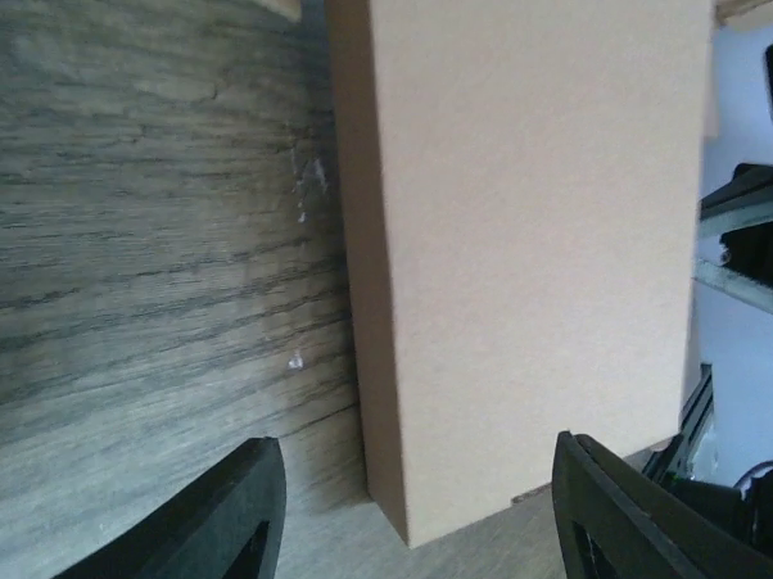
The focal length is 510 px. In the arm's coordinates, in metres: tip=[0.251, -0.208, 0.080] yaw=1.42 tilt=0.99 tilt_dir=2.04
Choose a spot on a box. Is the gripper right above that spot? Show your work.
Box: at (520, 107)
Going straight down, the gripper lands at: (218, 418)
Gap right in the picture ≈ 0.056 m
Gap up in the picture ≈ 0.089 m
Picture right, in the arm's axes = (cos(yaw), sin(yaw)) = (cos(1.42), sin(1.42)) = (0.150, 0.989)
Picture up, in the arm's axes = (-sin(yaw), cos(yaw)) = (-0.989, 0.150)
Move = gap right × picture right + gap up × picture up = 0.056 × (0.150, 0.989) + 0.089 × (-0.989, 0.150) = (-0.080, 0.069) m
Goal = tip + move = (0.251, -0.208) + (-0.080, 0.069) = (0.171, -0.139) m
Length of the move = √((-0.080)² + 0.069²) = 0.106 m
Lined up (within 0.02 m)? 0.106 ≥ 0.02, so no
